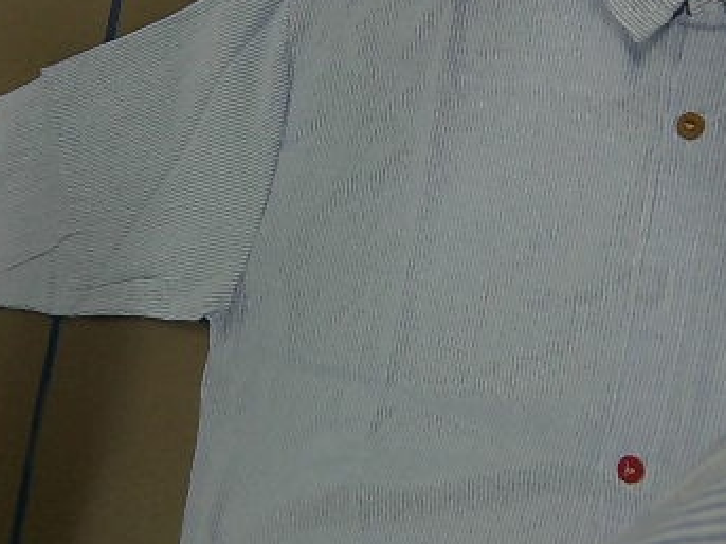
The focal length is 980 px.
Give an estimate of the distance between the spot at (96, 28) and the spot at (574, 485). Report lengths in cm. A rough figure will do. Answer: Measured point to point, the spot at (96, 28) and the spot at (574, 485) are 47 cm apart.
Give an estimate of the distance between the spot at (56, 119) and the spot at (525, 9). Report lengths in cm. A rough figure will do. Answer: Measured point to point, the spot at (56, 119) and the spot at (525, 9) are 38 cm apart.
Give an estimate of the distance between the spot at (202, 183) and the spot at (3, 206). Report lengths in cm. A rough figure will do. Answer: Measured point to point, the spot at (202, 183) and the spot at (3, 206) are 20 cm apart.
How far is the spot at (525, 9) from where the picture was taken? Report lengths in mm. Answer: From the lens, the spot at (525, 9) is about 513 mm away.
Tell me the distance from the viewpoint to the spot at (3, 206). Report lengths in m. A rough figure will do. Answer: Along the camera's viewing axis, the spot at (3, 206) is 0.76 m out.
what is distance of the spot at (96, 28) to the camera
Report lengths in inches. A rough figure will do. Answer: Measured from the camera, the spot at (96, 28) is 28 in away.
